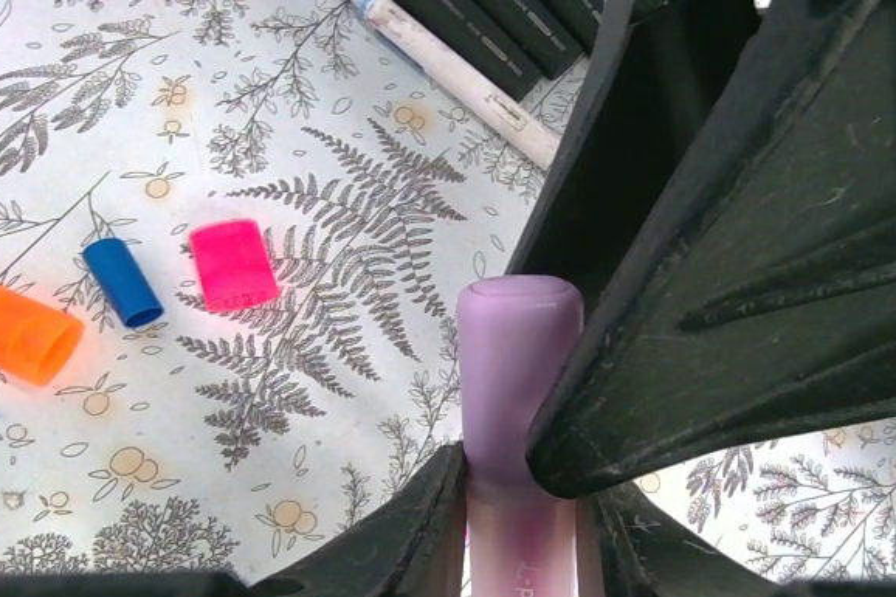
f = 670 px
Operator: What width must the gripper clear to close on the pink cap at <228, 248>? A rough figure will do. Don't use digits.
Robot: twenty-six millimetres
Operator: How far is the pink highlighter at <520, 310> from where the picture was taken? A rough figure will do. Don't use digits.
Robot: one hundred nineteen millimetres
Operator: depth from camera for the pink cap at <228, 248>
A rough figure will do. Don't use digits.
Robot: two hundred fifty-three millimetres
